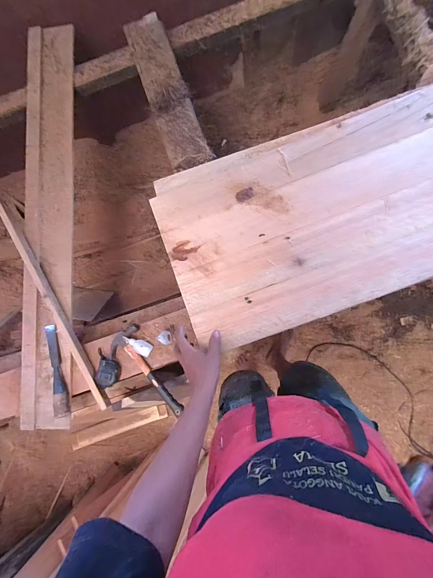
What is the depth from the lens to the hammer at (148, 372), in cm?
74.8
